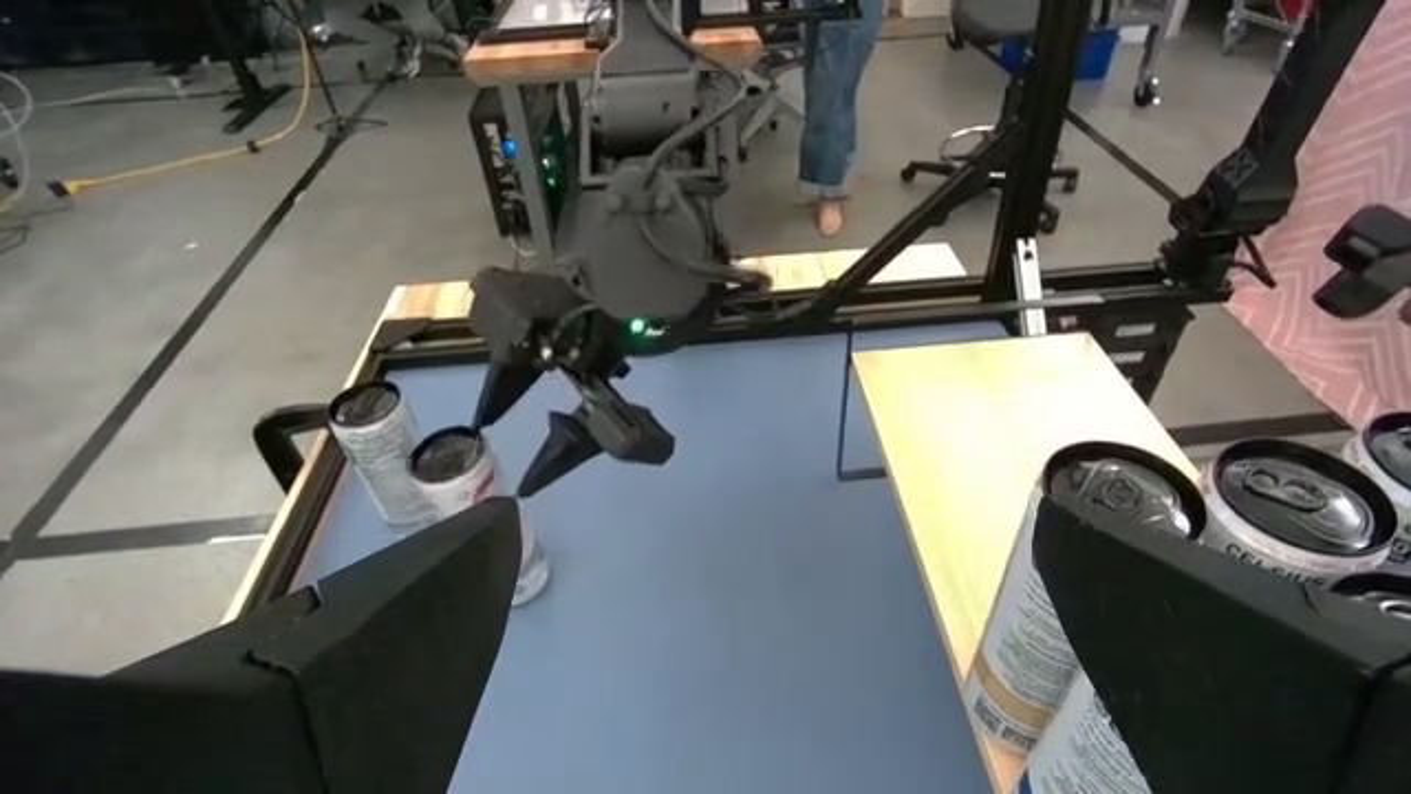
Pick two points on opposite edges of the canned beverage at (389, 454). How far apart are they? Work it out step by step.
Real size ≈ 5.4 cm
Endpoints: (357, 473), (417, 439)
Size in pixels = √((417 − 357)² + (473 − 439)²) = 69 px
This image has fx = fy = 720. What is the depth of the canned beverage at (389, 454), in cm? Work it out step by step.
Depth = focal length × real size ÷ size in pixels = 720 × 5.4 ÷ 69 = 56.3 cm
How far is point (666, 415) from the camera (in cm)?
83.7
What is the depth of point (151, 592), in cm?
154.0
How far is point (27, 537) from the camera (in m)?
1.652
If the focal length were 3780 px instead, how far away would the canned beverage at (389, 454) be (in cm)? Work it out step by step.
Depth = focal length × real size ÷ size in pixels = 3780 × 5.4 ÷ 69 = 295.8 cm
